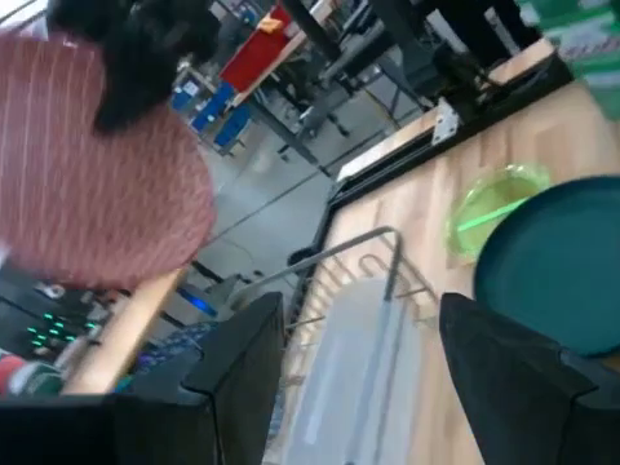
What's the depth of the surface at x=331, y=216 in this frame? I need it in cm.
~92.5cm

Please compare the surface at x=455, y=287 and the surface at x=574, y=336 and say which is nearer to the camera.
the surface at x=574, y=336

Which of the surface at x=607, y=38 and the surface at x=213, y=277 is at the front, depth-wise?
the surface at x=607, y=38

Depth reading at the surface at x=1, y=136? I need it in cm.
~29.8cm

What's the camera's distance to the surface at x=433, y=115? I need it in cm.
~85.8cm

How far do you reckon the surface at x=331, y=216 is from the surface at x=1, y=136? I need it in cm.
~68.0cm

